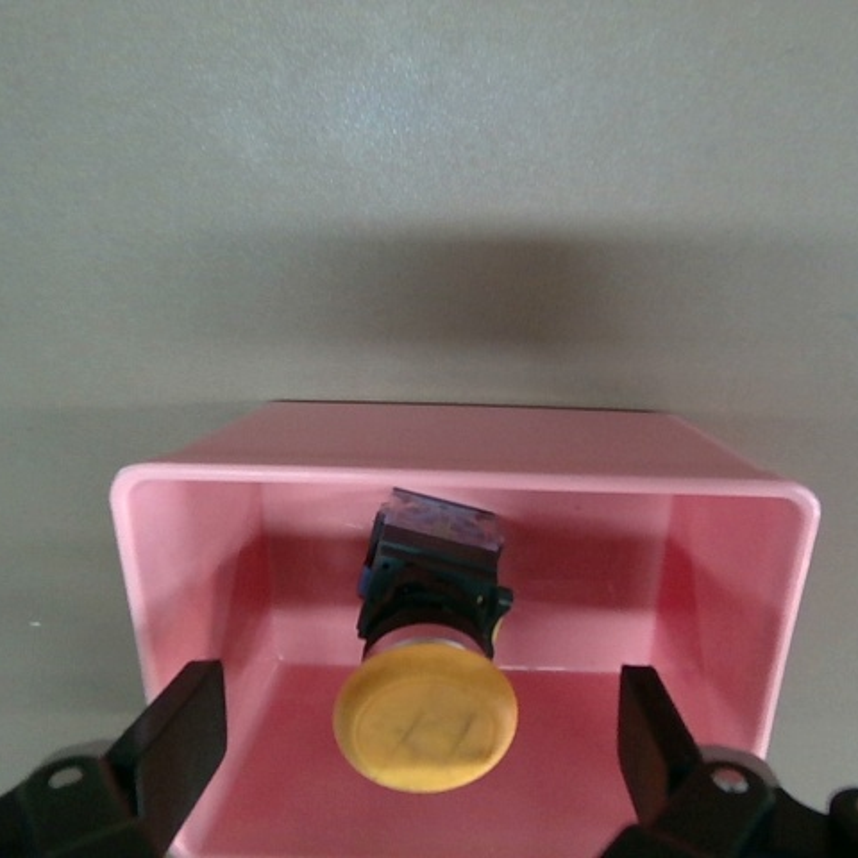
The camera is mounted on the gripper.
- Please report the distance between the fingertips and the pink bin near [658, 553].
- 93 millimetres
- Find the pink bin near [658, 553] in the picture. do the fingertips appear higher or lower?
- lower
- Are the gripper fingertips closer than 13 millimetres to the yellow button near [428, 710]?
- no
